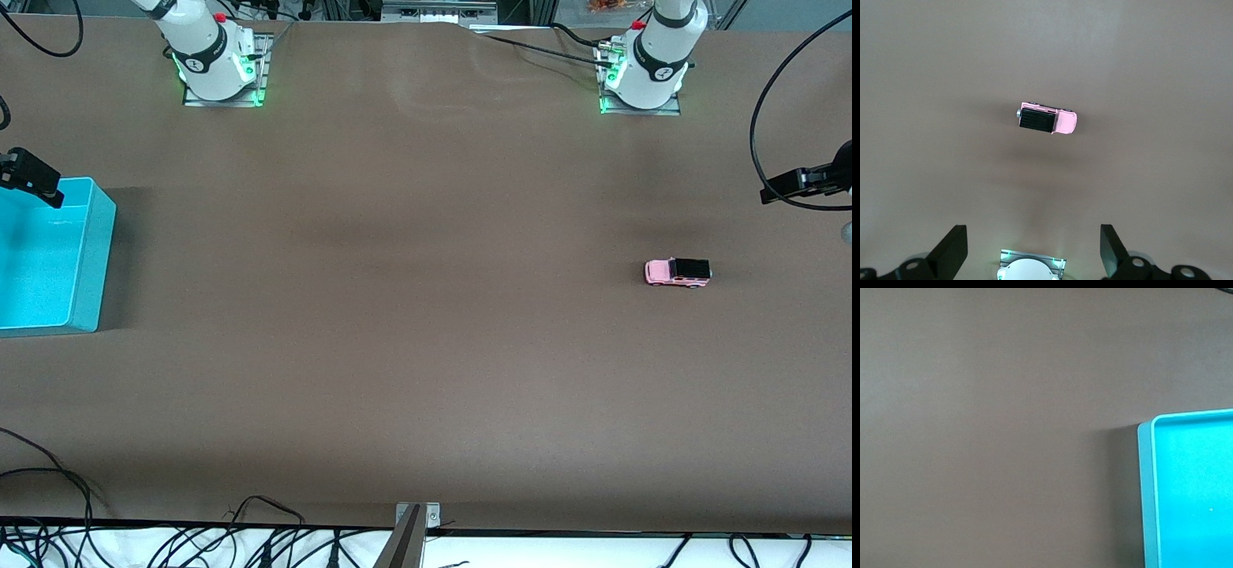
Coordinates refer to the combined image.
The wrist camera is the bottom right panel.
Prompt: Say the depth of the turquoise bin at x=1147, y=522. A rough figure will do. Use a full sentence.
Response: Along the camera's viewing axis, the turquoise bin at x=1147, y=522 is 56 cm out.

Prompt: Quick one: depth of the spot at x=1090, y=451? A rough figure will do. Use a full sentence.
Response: The spot at x=1090, y=451 has a depth from the camera of 59 cm.

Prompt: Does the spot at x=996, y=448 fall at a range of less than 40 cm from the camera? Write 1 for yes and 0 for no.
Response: 0

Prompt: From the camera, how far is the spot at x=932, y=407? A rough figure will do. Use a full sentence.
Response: The camera is separated from the spot at x=932, y=407 by 58 cm.

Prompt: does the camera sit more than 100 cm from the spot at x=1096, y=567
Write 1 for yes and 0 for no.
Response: 0

